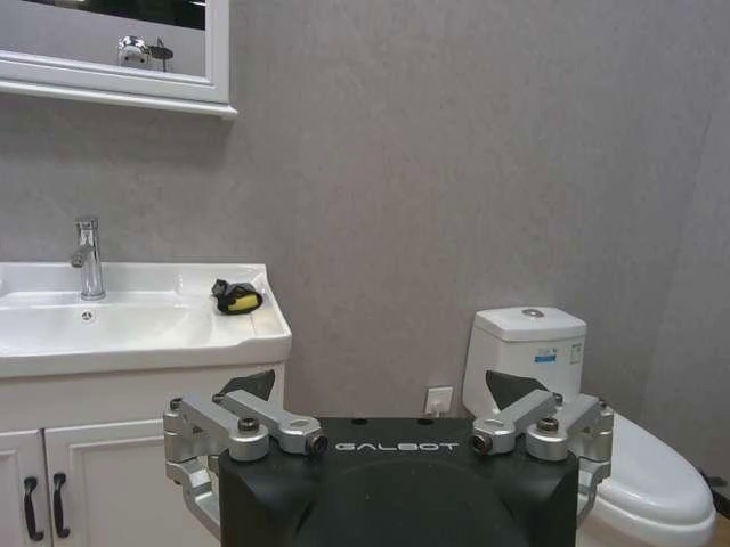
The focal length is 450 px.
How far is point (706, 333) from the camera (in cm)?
163.7
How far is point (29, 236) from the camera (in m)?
1.028
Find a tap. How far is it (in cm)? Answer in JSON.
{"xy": [84, 259], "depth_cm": 99.7}
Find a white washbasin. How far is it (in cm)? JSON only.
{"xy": [157, 319], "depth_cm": 103.1}
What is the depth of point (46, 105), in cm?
98.1
